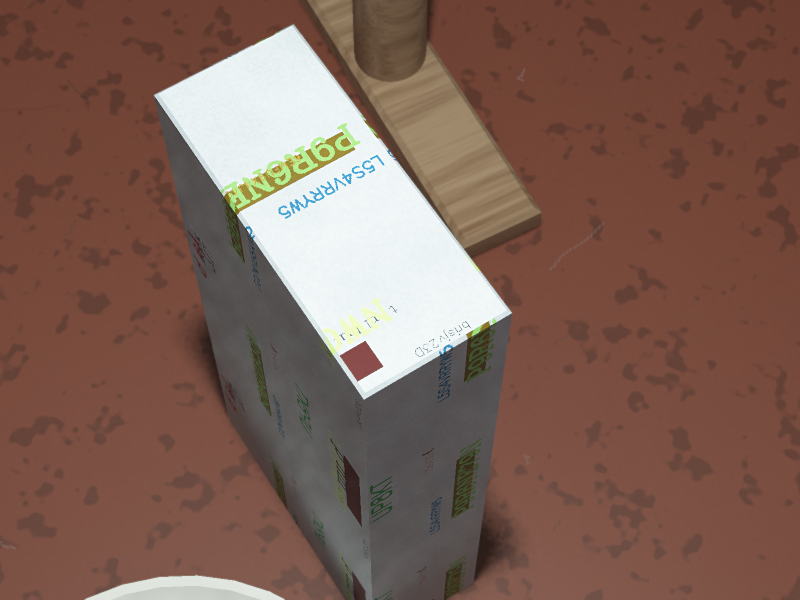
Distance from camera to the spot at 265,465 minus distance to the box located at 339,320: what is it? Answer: The spot at 265,465 is 16.5 centimeters farther back.
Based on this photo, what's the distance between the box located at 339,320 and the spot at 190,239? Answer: roughly 9.0 centimeters
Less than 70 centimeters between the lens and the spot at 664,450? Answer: Yes
